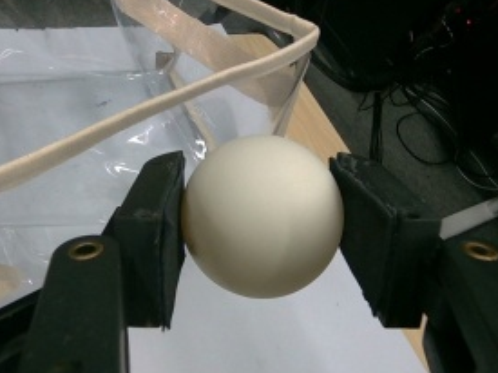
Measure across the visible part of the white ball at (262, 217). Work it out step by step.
Actual size ≈ 3.6 cm
Edges: (183, 217), (343, 217)
Size in pixels = 343 − 183 = 160 px
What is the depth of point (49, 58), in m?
0.395
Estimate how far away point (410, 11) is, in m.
1.339
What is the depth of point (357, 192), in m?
0.083
